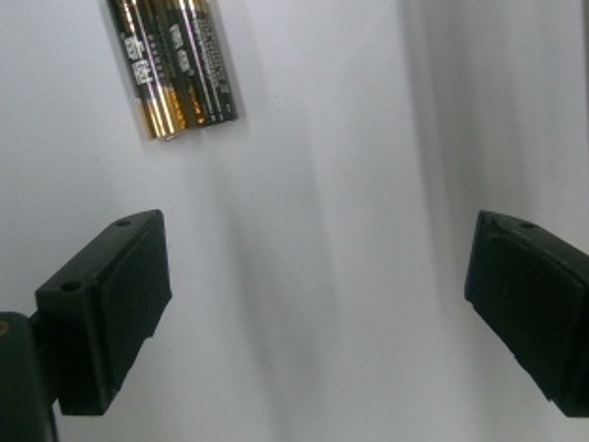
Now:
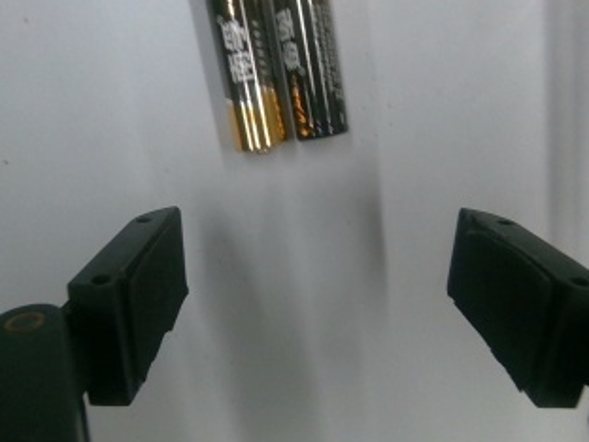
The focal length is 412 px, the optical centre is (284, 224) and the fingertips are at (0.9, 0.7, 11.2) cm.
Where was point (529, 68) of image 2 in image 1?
[392, 59]
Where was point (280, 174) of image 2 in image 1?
[191, 156]
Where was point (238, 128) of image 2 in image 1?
[147, 120]
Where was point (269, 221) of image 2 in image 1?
[188, 201]
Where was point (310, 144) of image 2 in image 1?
[210, 130]
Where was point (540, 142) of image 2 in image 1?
[409, 122]
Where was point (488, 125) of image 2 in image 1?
[362, 108]
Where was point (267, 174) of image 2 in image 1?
[180, 157]
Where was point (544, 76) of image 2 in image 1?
[405, 65]
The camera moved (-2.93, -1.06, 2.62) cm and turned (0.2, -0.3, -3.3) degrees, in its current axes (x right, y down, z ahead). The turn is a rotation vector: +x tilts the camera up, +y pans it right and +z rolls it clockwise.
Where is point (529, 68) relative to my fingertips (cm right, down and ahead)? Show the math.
In image 1: (392, 59)
Lens distortion: small
Corrected for the turn = (392, 59) rotated by (-0.2, 0.3, 3.3) degrees = (403, 67)
Shift in x = 403 − 529 = -126 px
Pixels from centre = 403 − 284 = 119 px
Depth = (focal length × move right − pixels from centre × move ahead) / shift = (412 × (-2.93) − 119 × 2.62) / (-126) = (-1207.16 − 311.78) / (-126) = -1518.94 / (-126) = 12.1 cm
Right of the camera = (x − centre x) × depth / focal length = (529 − 284) × 12.1 / 412 = 7.2 cm
Down from the camera = (y − centre y) × depth / focal length = (68 − 224) × 12.1 / 412 = -4.6 cm
Offset = (right, down, depth) − fingertips = (7.2, -4.6, 12.1) − (0.9, 0.7, 11.2) = (6.3, -5.3, 0.9) cm
Is that point where the fingertips would close? no
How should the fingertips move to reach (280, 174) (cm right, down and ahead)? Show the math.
In image 1: (191, 156)
Lens distortion: small
Corrected for the turn = (191, 156) rotated by (-0.2, 0.3, 3.3) degrees = (197, 152)
Shift in x = 197 − 280 = -83 px
Pixels from centre = 197 − 284 = -87 px
Depth = (focal length × move right − pixels from centre × move ahead) / shift = (412 × (-2.93) − (-87) × 2.62) / (-83) = (-1207.16 − (-227.94)) / (-83) = -979.22 / (-83) = 11.8 cm
Right of the camera = (x − centre x) × depth / focal length = (280 − 284) × 11.8 / 412 = -0.1 cm
Down from the camera = (y − centre y) × depth / focal length = (174 − 224) × 11.8 / 412 = -1.4 cm
Offset = (right, down, depth) − fingertips = (-0.1, -1.4, 11.8) − (0.9, 0.7, 11.2) = (-1.0, -2.1, 0.6) cm
Is that point where the fingertips would close? no
